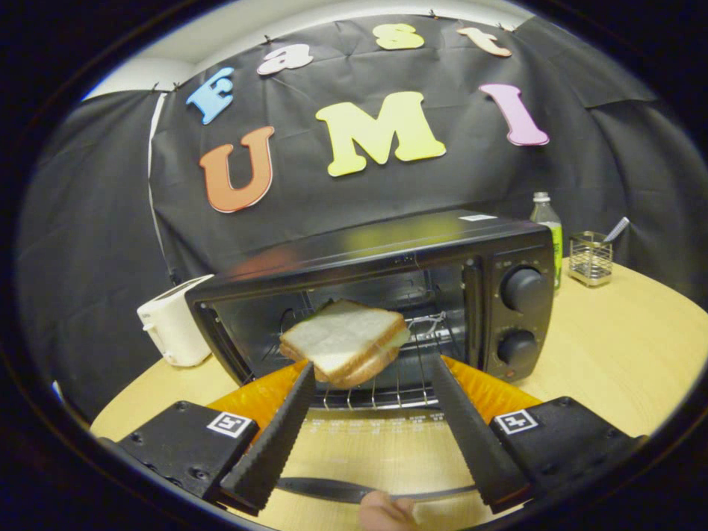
<question>Next, the distance between the orange mat located at column 488, row 389 and the white toaster located at column 174, row 329.</question>
<answer>48.7cm.</answer>
<question>Give me the range from the camera to the spot at pixel column 421, row 177.</question>
<answer>62.1cm.</answer>
<question>Less than 16cm from the camera: is that where the white toaster located at column 174, row 329 is? (Y/N)</question>
<answer>N.</answer>
<question>Give me the depth of the black toaster oven located at column 413, row 251.</question>
<answer>14.6cm.</answer>
<question>depth of the orange mat located at column 488, row 389</question>
<answer>9.0cm.</answer>
<question>What's the camera's distance to the spot at pixel column 404, row 181?</question>
<answer>63.1cm.</answer>
